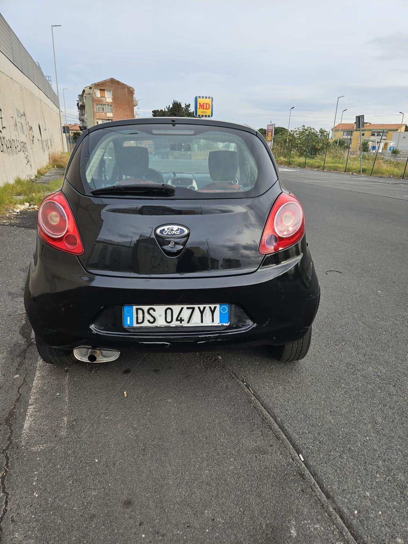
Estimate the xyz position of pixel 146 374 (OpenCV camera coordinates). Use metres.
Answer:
(-0.37, 0.67, 2.48)

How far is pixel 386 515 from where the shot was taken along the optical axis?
5.06ft

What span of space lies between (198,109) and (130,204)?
34.3 meters

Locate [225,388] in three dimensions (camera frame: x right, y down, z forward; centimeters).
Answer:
(13, 72, 236)

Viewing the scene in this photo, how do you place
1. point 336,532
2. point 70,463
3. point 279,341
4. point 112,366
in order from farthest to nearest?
point 112,366
point 279,341
point 70,463
point 336,532

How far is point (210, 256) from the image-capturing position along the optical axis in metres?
1.97

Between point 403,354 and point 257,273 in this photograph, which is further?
point 403,354

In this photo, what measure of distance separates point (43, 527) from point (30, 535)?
0.05 metres

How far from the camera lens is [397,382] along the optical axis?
245 cm

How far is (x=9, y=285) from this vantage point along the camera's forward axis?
3955 millimetres

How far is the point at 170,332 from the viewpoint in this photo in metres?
2.02

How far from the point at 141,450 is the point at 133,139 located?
1823mm

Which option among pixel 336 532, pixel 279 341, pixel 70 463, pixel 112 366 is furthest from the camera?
pixel 112 366

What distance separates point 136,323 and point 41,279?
0.58 meters

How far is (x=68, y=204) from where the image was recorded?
2.09 metres

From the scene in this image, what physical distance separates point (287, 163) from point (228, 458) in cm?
4042

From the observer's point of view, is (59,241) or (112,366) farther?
(112,366)

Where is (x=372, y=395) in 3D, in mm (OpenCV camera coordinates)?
(1026, 748, 2320)

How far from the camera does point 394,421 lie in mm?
2084

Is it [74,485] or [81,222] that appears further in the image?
[81,222]

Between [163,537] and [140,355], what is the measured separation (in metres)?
1.36

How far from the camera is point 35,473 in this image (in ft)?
5.66

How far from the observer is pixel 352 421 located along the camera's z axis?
2084mm
